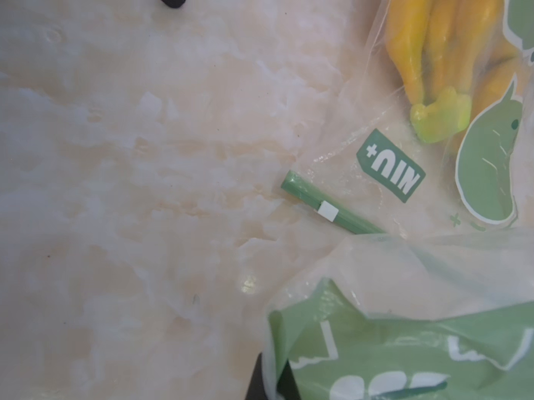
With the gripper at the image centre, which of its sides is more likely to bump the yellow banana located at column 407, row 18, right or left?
right
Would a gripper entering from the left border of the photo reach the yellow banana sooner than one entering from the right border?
no
